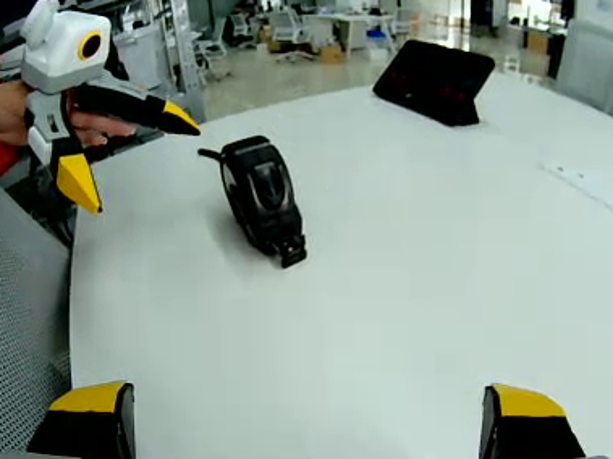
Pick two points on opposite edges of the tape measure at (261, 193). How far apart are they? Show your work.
Actual span ≈ 11.4 cm
Endpoints: (233, 143), (300, 261)
Apparent span = √((300 - 233)² + (261 - 143)²) = 136 px
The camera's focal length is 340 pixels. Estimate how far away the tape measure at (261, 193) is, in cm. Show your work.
Depth = focal length × actual span / apparent span = 340 × 11.4 / 136 = 28.5 cm
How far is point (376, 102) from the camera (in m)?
0.592
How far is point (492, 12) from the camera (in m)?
4.491
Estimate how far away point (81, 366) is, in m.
0.197
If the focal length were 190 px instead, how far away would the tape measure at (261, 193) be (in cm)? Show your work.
Depth = focal length × actual span / apparent span = 190 × 11.4 / 136 = 15.9 cm
